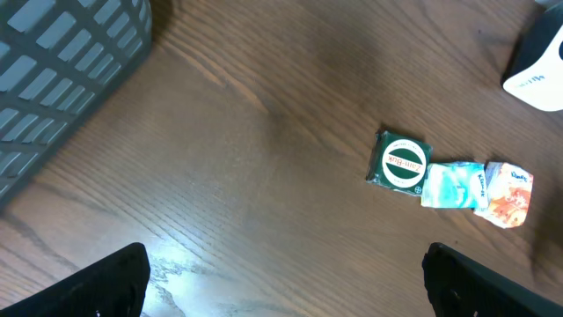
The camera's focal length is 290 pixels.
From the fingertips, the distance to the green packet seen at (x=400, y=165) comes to 27.2 cm.
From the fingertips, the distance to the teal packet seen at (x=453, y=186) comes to 31.1 cm.
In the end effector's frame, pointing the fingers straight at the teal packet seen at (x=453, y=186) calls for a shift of 19.9 cm right and 10.3 cm down.
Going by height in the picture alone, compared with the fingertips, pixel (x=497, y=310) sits lower.
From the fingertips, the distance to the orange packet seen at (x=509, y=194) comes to 36.8 cm.
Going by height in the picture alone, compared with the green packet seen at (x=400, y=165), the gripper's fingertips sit lower.
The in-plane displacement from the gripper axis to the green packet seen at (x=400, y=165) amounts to 13.5 cm right and 7.9 cm down.
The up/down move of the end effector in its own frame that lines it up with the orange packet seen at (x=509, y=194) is 11.6 cm down.
